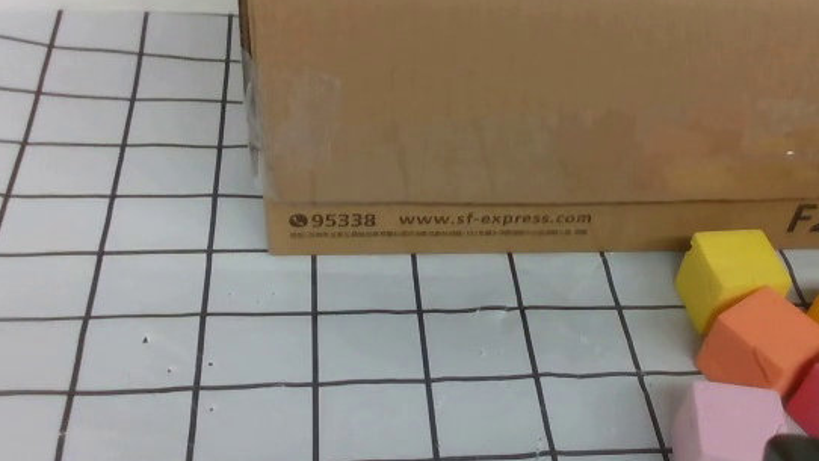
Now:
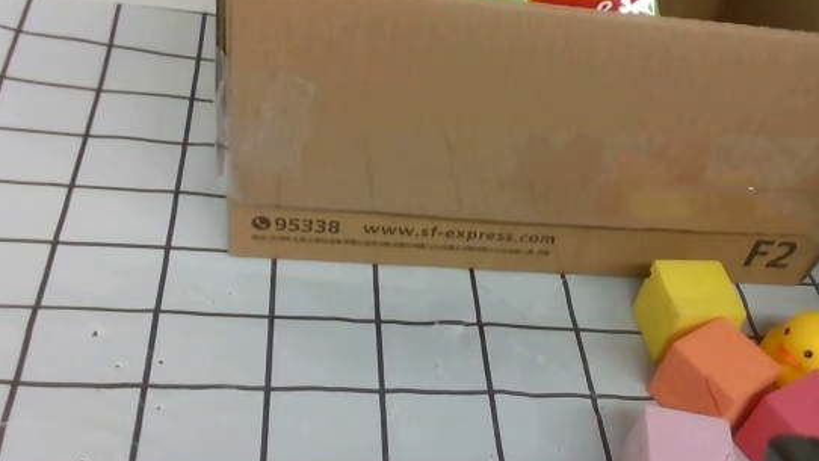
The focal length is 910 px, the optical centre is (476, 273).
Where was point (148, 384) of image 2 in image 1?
[200, 386]
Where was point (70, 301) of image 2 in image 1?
[119, 310]
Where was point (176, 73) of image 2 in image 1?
[206, 77]
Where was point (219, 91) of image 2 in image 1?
[248, 93]
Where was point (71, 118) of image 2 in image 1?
[108, 129]
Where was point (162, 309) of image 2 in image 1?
[208, 312]
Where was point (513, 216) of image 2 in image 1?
[547, 198]
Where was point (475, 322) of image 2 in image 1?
[516, 306]
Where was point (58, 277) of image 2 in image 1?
[105, 287]
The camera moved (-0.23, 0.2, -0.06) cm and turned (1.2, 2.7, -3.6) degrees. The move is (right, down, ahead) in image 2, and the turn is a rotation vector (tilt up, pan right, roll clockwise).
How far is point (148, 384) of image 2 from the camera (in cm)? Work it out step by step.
Match in image 1: (200, 386)
Lens distortion: small
With the camera's turn undone = (200, 386) rotated by (-1.2, -2.7, 3.6) degrees = (144, 388)
Shift in x = 144 - 148 = -4 px, too small to triangulate
Estimated depth ≈ 38.9 cm
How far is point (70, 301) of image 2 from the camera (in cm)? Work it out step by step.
Match in image 1: (119, 310)
Lens distortion: small
With the camera's turn undone = (119, 310) rotated by (-1.2, -2.7, 3.6) degrees = (66, 306)
Shift in y = 306 - 301 = 5 px, too small to triangulate
Estimated depth ≈ 41.3 cm
